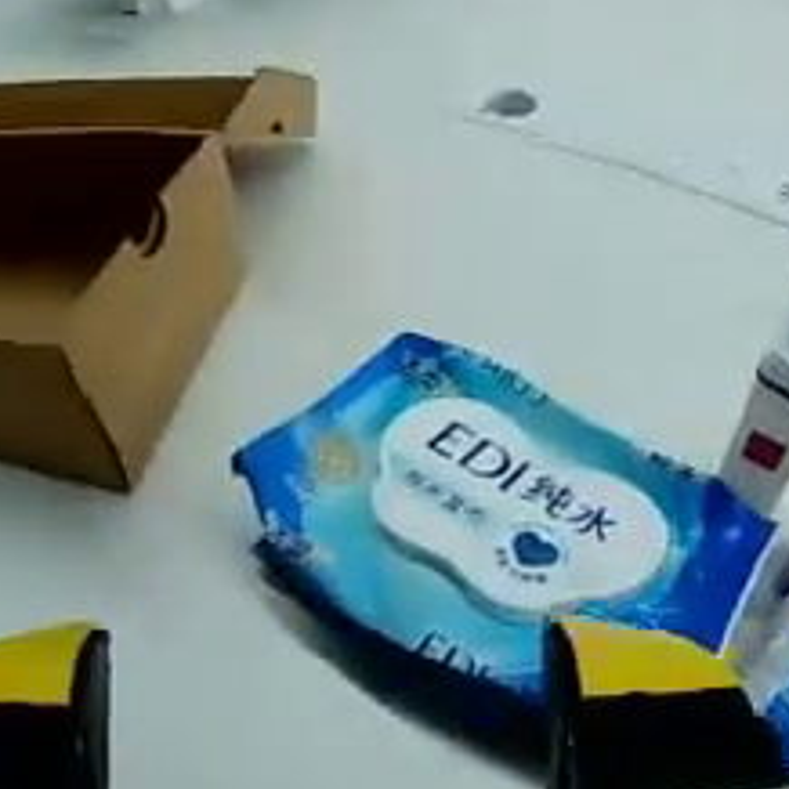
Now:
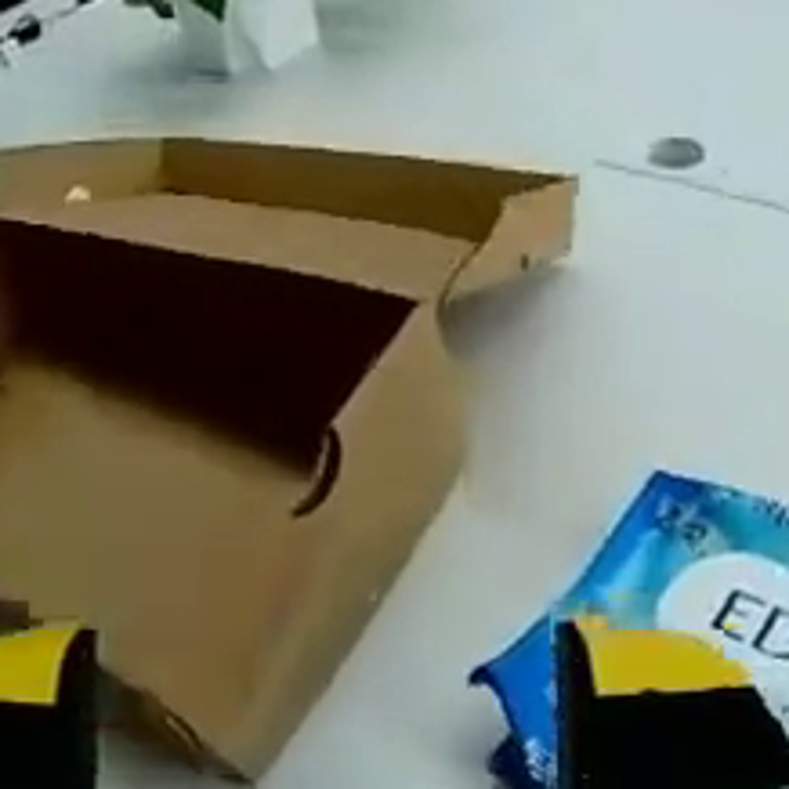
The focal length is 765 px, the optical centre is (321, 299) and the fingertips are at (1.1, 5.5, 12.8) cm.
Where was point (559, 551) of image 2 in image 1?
[310, 380]
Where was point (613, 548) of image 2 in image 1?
[356, 382]
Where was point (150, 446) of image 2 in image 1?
out of view
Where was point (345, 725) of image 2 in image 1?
[140, 509]
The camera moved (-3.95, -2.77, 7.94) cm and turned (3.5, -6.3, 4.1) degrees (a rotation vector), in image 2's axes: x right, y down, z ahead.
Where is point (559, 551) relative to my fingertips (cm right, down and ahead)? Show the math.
Same point in image 1: (310, 380)
Lens distortion: too large to triangulate
Depth ≈ 26.2 cm
Right of the camera ≈ 8.8 cm
Down from the camera ≈ 9.4 cm
From the fingertips = (right, down, depth) - fingertips = (8.8, 9.4, 26.2) - (1.1, 5.5, 12.8) = (7.7, 3.9, 13.4) cm
Is that point where the fingertips would close? no
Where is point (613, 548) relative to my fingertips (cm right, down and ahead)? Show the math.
Same point in image 1: (356, 382)
Lens distortion: too large to triangulate
Depth ≈ 21.2 cm
Right of the camera ≈ 8.9 cm
Down from the camera ≈ 7.6 cm
From the fingertips = (right, down, depth) - fingertips = (8.9, 7.6, 21.2) - (1.1, 5.5, 12.8) = (7.8, 2.1, 8.4) cm
Is that point where the fingertips would close? no
